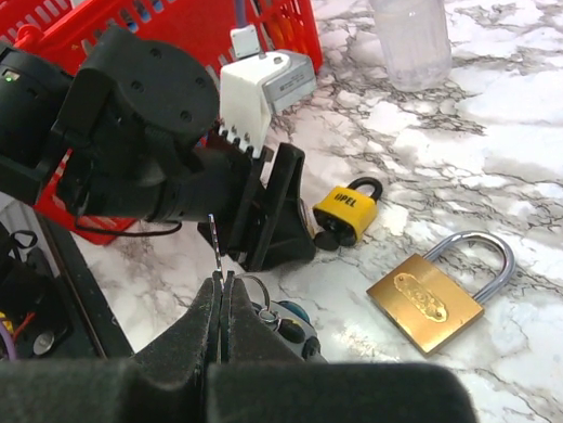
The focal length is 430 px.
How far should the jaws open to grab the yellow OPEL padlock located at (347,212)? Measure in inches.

Around 1.8 in across.

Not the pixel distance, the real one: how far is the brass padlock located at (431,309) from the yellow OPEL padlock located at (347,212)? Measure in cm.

Estimated: 10.8 cm.

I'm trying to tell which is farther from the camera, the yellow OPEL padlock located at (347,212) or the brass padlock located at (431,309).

Farther: the yellow OPEL padlock

